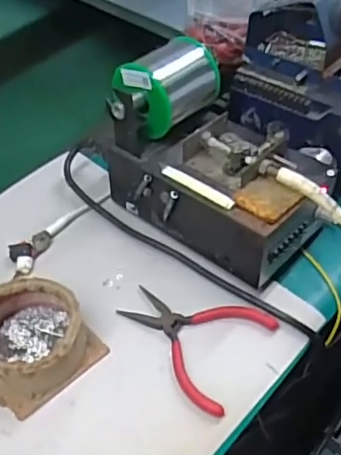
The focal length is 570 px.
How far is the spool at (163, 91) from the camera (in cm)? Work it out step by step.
Opposite edges: (135, 106), (212, 53)
Physical size parallel to the image plane ≈ 8.5 cm
Size in pixels = √((212 − 135)² + (106 − 53)²) = 93 px
Distance = focal length × physical size ÷ size in pixels = 570 × 8.5 ÷ 93 = 52.1 cm
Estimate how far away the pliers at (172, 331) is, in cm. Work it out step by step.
Opposite edges: (116, 310), (278, 328)
Physical size parallel to the image plane ≈ 13.4 cm
Size in pixels = √((278 − 116)² + (328 − 310)²) = 163 px
Distance = focal length × physical size ÷ size in pixels = 570 × 13.4 ÷ 163 = 46.9 cm
